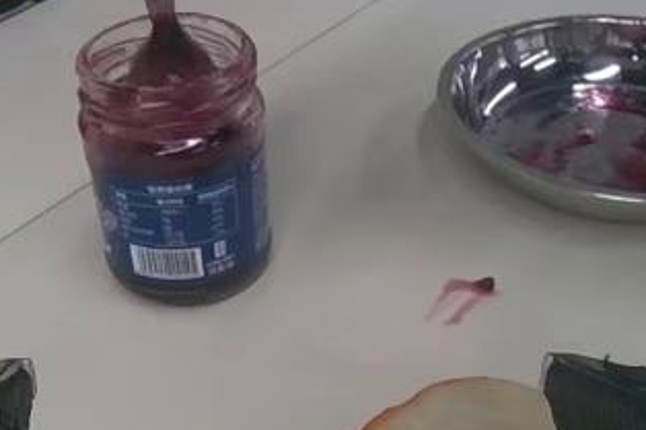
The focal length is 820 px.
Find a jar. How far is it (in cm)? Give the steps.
Pixel: (175, 149)
Edges: (88, 163), (263, 156)
Span in pixels = sqrt((263 - 88)^2 + (163 - 156)^2) = 175 px
Real span ≈ 5.3 cm
Distance = focal length * real span / span in pixels = 820 * 5.3 / 175 = 24.8 cm
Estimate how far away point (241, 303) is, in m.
0.273
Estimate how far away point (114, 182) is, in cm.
24.3
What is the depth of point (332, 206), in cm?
30.9
